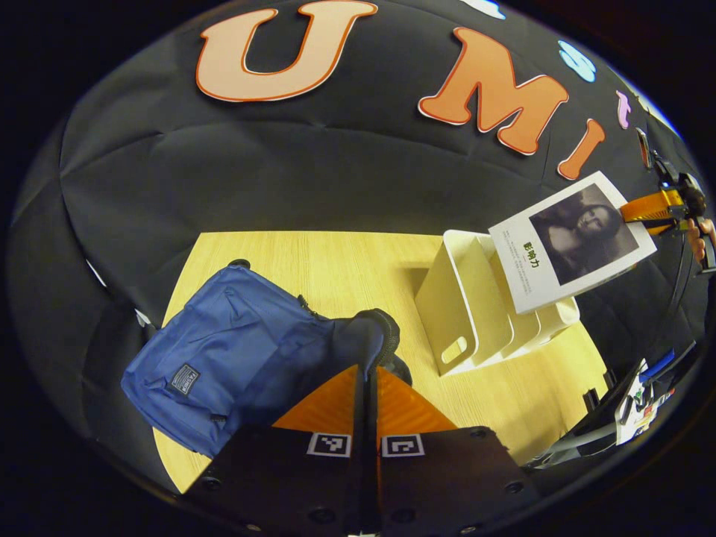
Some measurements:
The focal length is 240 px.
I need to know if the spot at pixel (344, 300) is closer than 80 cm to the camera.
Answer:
Yes
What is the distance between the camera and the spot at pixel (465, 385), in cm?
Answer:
37.3 cm.
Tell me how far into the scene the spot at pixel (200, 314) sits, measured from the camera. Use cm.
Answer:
29.1 cm, roughly.
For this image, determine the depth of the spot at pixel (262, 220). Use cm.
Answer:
Its depth is about 55.8 cm.
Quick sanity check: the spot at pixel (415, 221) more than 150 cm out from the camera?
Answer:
No
